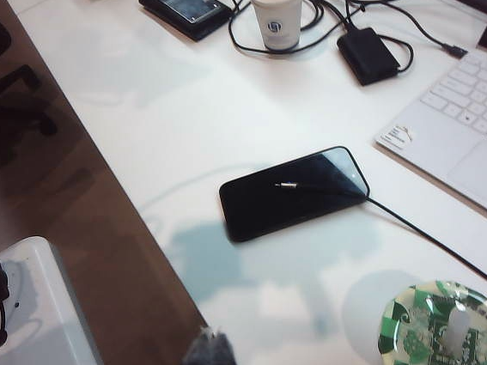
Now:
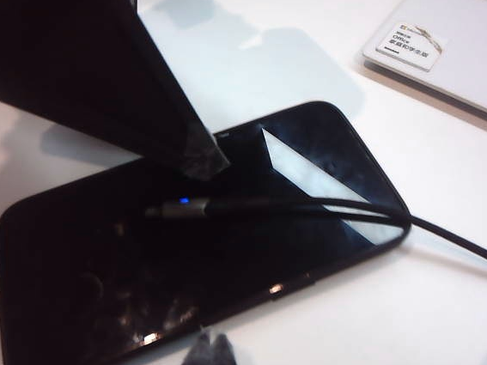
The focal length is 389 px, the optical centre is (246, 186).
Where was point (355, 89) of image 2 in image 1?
[368, 154]
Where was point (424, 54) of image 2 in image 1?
[402, 141]
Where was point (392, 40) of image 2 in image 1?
[389, 133]
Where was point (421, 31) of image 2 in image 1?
[405, 129]
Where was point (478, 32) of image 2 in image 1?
[433, 131]
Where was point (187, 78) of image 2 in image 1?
[294, 142]
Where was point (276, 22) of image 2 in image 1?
[338, 117]
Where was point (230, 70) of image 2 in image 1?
[313, 140]
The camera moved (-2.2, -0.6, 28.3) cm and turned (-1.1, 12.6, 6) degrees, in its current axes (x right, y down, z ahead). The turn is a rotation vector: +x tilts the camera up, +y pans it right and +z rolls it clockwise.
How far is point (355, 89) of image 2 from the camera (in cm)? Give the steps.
Same point in image 1: (368, 154)
Lens distortion: small
With the camera's turn undone = (368, 154) rotated by (1.1, -12.6, -6) degrees = (275, 140)
Parallax in x = 275 − 355 = -80 px
Pixels from centre = 275 − 246 = 29 px
Depth = (focal length × move right − pixels from centre × move ahead) / parallax = (389 × (-2.2) − 29 × 28.3) / (-80) = (-855.8 − 820.7) / (-80) = -1676.5 / (-80) = 21.0 cm
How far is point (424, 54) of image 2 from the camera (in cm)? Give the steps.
Same point in image 1: (402, 141)
Lens distortion: small
With the camera's turn undone = (402, 141) rotated by (1.1, -12.6, -6) degrees = (304, 125)
Parallax in x = 304 − 424 = -120 px
Pixels from centre = 304 − 246 = 58 px
Depth = (focal length × move right − pixels from centre × move ahead) / parallax = (389 × (-2.2) − 58 × 28.3) / (-120) = (-855.8 − 1641.4) / (-120) = -2497.2 / (-120) = 20.8 cm
